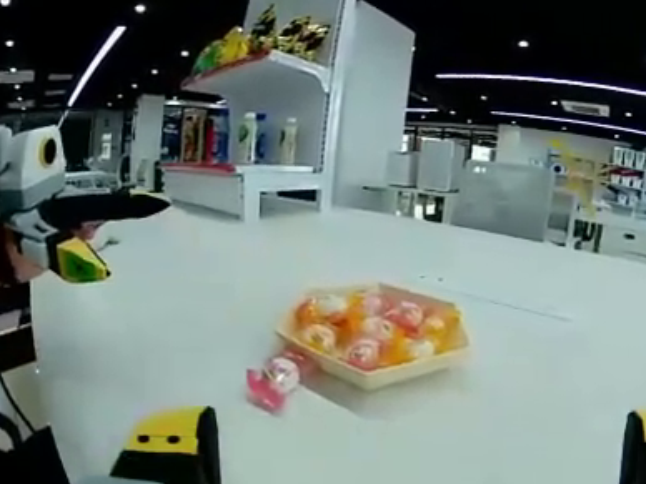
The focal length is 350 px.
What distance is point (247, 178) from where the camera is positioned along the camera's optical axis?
1050mm

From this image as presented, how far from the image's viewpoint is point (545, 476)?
6.72 inches

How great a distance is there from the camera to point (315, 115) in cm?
124.8

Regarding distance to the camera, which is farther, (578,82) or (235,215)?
(578,82)

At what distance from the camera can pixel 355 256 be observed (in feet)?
2.448

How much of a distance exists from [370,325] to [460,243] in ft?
2.070

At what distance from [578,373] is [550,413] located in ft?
0.306

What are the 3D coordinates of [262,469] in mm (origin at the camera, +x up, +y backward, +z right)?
(-156, -207, -53)

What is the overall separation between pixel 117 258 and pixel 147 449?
28.81 inches

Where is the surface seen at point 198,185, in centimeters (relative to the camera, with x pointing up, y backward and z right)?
(20.7, -126.0, -47.6)

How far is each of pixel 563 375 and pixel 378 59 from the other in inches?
134.09

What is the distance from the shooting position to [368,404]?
28.1 cm

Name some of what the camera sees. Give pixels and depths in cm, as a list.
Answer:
- bowl (368,331): 35.7 cm
- display shelf (268,65): 106.8 cm
- small pink packet (275,380): 28.6 cm

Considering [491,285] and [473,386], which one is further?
[491,285]

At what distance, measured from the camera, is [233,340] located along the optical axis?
39.2cm

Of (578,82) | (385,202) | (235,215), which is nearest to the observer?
(235,215)

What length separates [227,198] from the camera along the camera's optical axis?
3.700ft

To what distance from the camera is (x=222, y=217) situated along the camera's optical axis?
1.163 m
